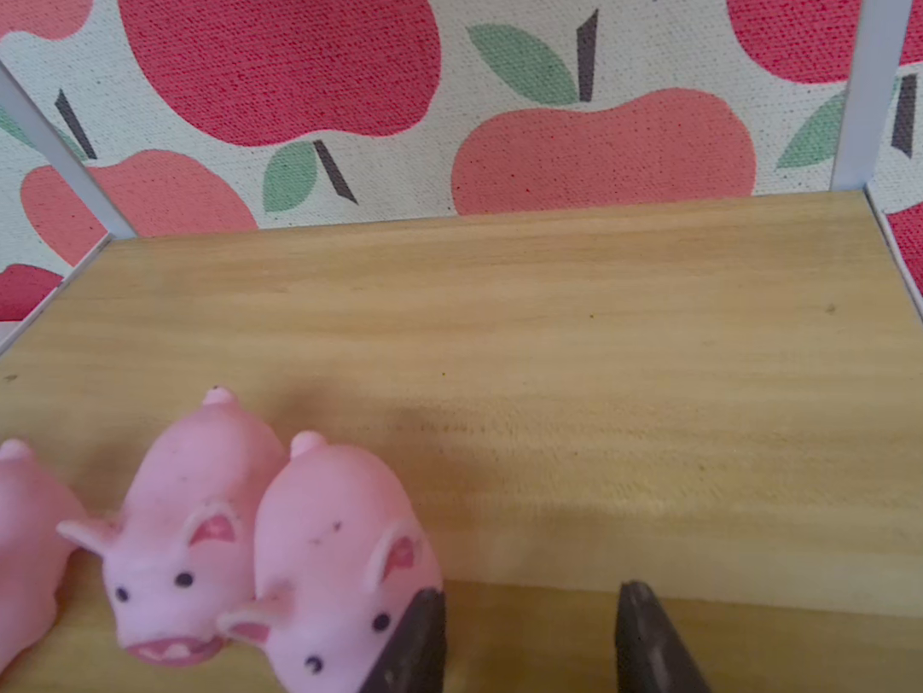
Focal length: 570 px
> find the forward offset of the pink pig located at [341, 545] from the fingertips along the tool axis
Answer in m.
0.007 m
> Am I to the right of the pink pig located at [341, 545], meaning I should slide left? Yes or no?
yes
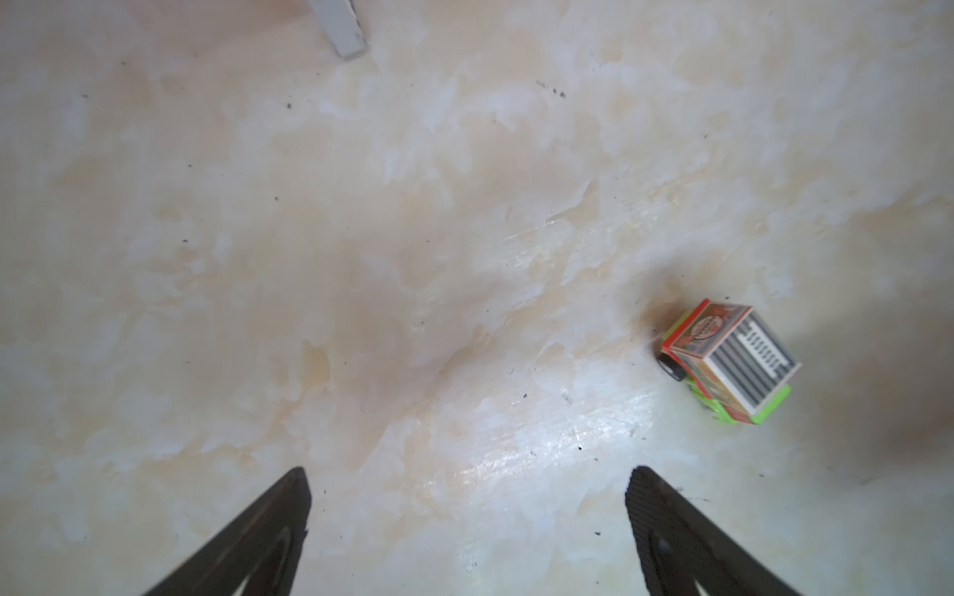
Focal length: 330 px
> find the forward offset of the toy truck located at [723, 352] from the fingertips along the tool axis
Answer in m.
0.039 m
> Am I to the right of the toy truck located at [723, 352], meaning I should slide left? Yes or no?
no
